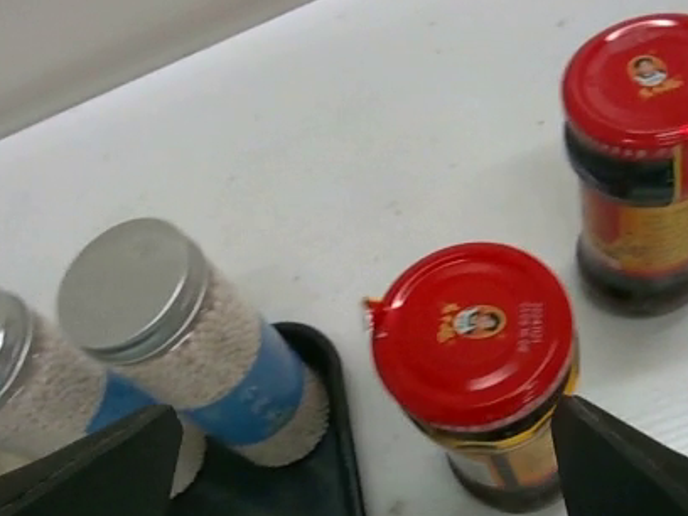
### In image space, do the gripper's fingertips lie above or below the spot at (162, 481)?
The gripper's fingertips appear above the spot at (162, 481) in the image.

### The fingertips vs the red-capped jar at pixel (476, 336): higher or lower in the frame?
The fingertips are lower in the frame.

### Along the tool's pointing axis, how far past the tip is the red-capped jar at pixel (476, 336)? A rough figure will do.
I'd say 5 centimeters.

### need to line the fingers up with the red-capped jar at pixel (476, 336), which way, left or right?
Pretty sure it's right.

